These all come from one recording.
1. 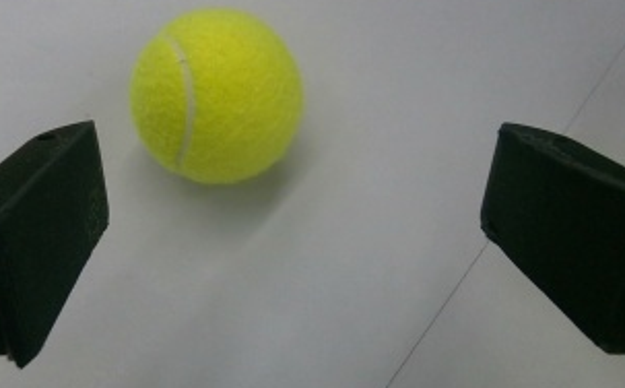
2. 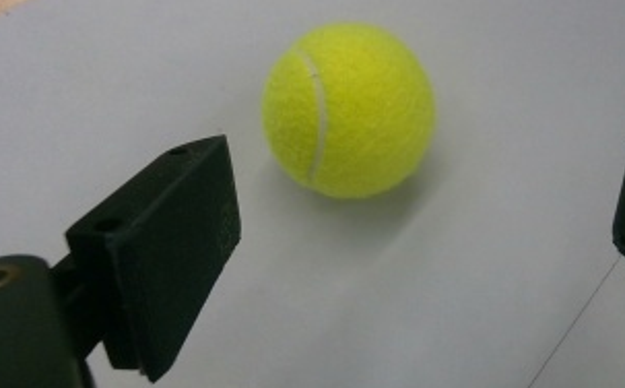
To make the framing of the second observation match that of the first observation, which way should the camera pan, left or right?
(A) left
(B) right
B
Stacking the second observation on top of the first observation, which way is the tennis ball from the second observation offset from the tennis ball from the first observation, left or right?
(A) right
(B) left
A
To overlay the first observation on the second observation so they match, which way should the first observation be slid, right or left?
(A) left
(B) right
B
